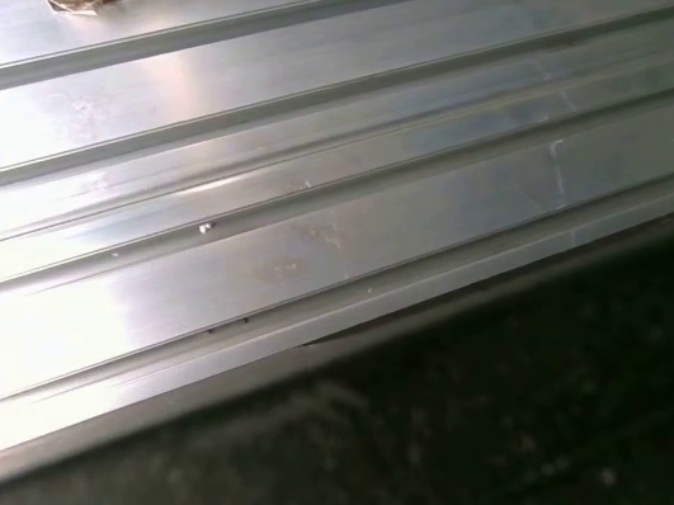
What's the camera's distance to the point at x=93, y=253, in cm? About 19.2 centimeters
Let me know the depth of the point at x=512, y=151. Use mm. About 227 millimeters
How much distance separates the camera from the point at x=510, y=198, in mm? About 222 millimeters
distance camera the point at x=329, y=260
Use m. About 0.206 meters
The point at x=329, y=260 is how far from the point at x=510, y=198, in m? About 0.086 meters
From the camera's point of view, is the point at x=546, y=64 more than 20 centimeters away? Yep
